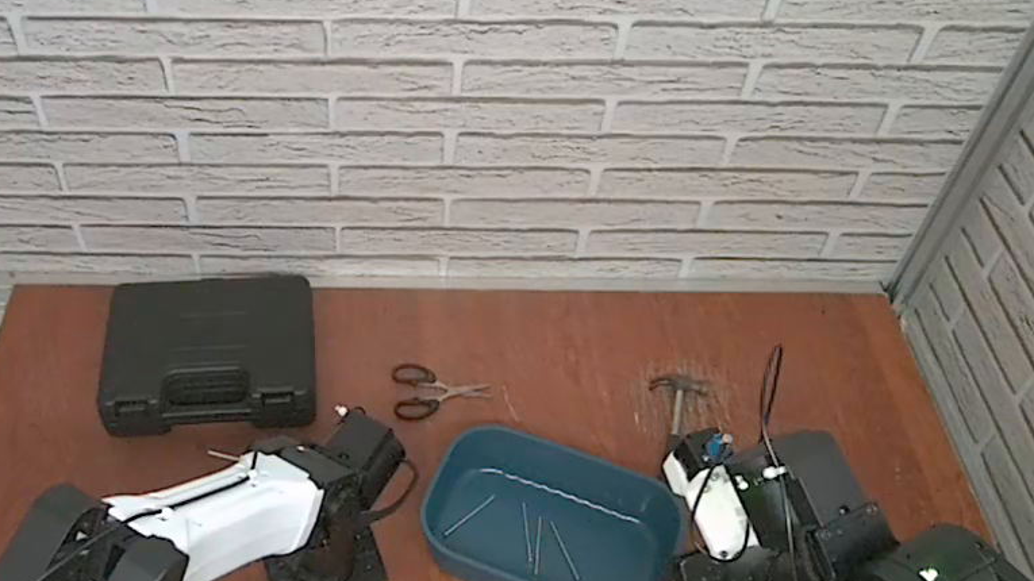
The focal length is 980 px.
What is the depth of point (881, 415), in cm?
111.1
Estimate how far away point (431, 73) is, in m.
1.047
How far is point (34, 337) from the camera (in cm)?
118.2
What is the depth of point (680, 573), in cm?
68.5
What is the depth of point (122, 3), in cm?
98.1
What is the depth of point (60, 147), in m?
1.118
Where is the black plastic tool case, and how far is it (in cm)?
(227, 347), 110.6 cm
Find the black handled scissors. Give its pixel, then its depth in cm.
(416, 374), 114.1 cm
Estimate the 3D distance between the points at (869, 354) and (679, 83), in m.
0.409
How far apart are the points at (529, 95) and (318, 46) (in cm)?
23.4
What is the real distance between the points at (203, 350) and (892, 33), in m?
0.802
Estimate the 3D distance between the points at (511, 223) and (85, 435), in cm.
56.2
